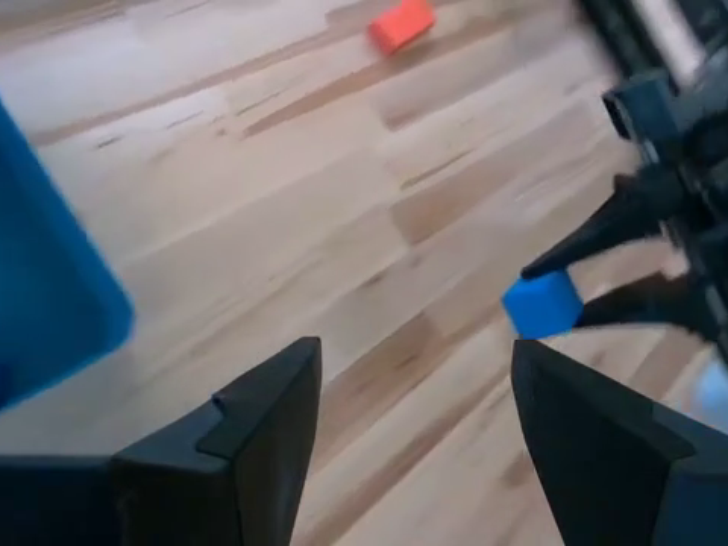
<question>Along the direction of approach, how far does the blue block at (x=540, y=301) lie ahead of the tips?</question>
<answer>Something like 0.159 metres.</answer>
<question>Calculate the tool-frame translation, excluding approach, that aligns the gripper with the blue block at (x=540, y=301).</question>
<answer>Move the gripper 0.079 metres to the right and 0.051 metres down.</answer>
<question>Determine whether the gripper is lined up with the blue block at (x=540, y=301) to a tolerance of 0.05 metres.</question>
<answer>No</answer>
